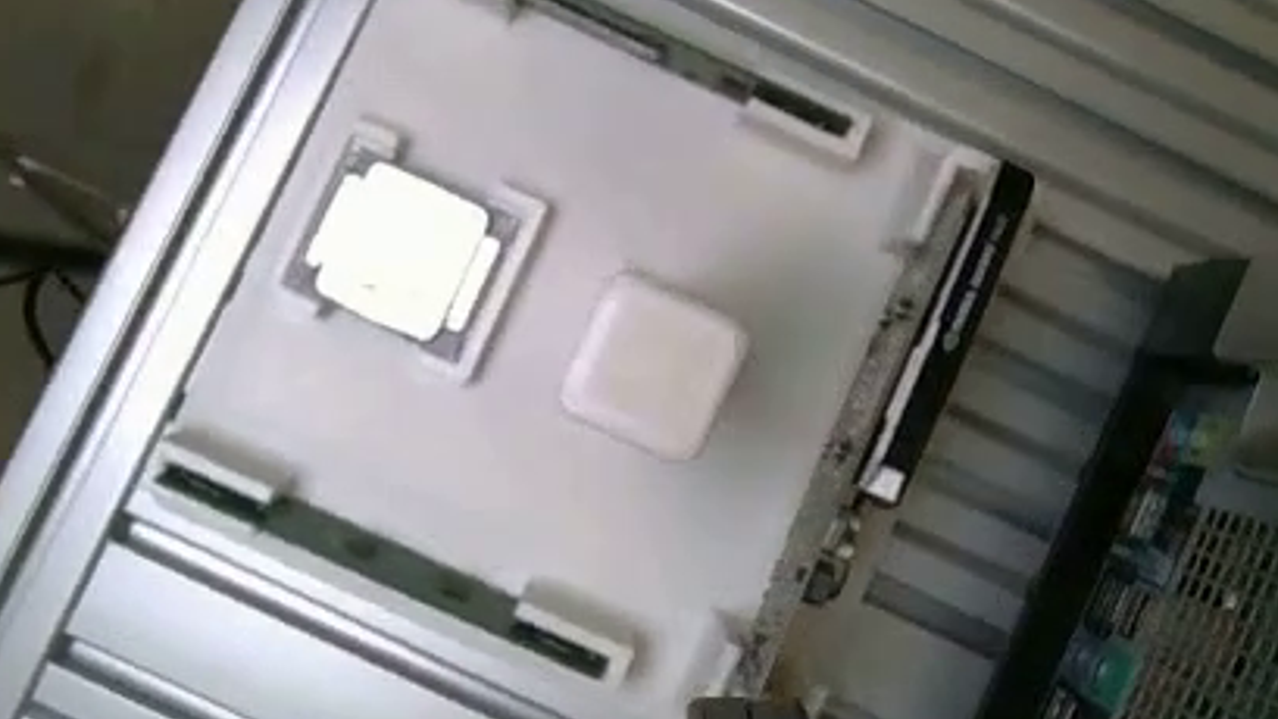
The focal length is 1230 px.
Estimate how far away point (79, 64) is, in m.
1.24
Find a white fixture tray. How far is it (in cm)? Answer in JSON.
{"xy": [660, 179], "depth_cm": 37.2}
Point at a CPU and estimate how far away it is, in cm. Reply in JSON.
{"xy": [407, 248], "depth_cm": 35.5}
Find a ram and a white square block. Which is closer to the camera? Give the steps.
Ram: at (923, 332), depth ≈ 29.9 cm
White square block: at (651, 364), depth ≈ 22.7 cm
Comparison: 22.7 < 29.9
Closer: white square block
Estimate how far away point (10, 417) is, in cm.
121.9
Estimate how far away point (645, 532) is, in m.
0.37
